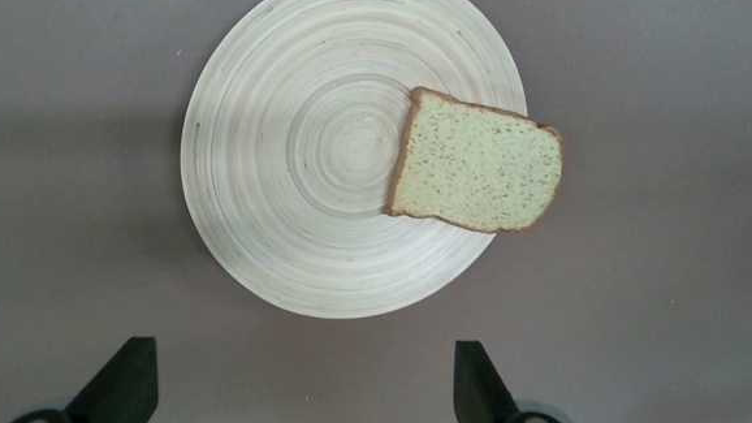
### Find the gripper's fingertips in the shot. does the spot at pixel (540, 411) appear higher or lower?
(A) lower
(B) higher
(A) lower

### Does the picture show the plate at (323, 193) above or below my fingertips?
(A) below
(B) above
(B) above

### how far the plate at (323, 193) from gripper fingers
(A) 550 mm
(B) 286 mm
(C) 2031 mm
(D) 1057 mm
(B) 286 mm

